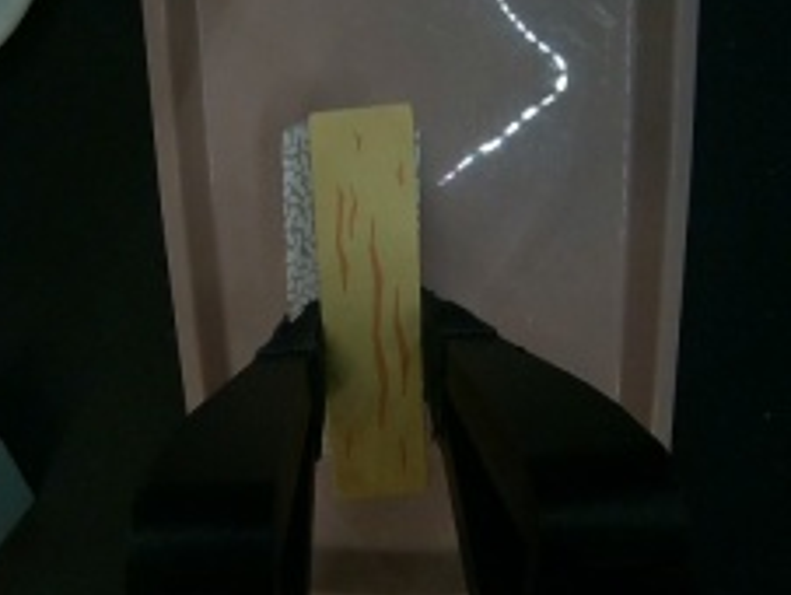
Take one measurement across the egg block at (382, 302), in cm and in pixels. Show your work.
Physical size ≈ 2.2 cm
Edge pixels: (323, 306), (417, 300)
Apparent size = sqrt((417 - 323)^2 + (306 - 300)^2) = 94 px
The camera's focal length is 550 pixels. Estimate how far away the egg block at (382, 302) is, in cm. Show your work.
Depth = focal length * physical size / apparent size = 550 * 2.2 / 94 = 12.9 cm
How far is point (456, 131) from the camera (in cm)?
18.0
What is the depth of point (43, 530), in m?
0.204
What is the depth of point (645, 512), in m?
0.072
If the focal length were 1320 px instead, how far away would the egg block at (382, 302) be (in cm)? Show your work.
Depth = focal length * physical size / apparent size = 1320 * 2.2 / 94 = 30.9 cm
